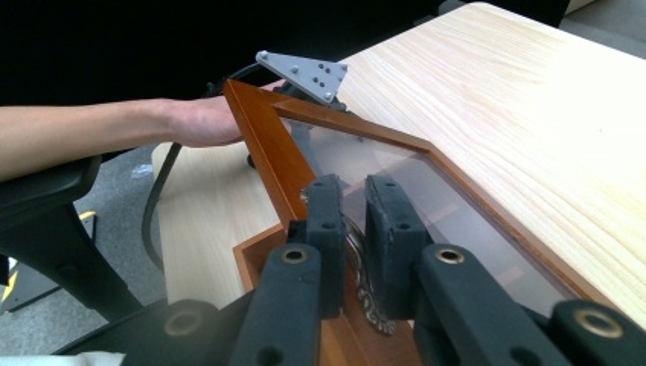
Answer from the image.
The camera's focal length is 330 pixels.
[request] Straight-line distance, the surface at [590, 26] to the point at [364, 287], in centimetres? A rough figure will do.
[reply] About 198 centimeters.
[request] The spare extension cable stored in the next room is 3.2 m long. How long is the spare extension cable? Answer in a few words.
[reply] 3.2 m long
[request] So which is further, the surface at [329, 29] or the point at [364, 287]?
[reply] The surface at [329, 29].
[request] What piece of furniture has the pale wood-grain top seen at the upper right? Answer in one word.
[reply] Table
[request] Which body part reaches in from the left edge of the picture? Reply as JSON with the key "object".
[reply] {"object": "a person's arm and hand"}
[request] How far are the surface at [73, 168] and the surface at [416, 17] from each other, in centimetres? A rough figure will do.
[reply] About 143 centimeters.
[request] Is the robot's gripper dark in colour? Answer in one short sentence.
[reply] Yes, the gripper is dark.
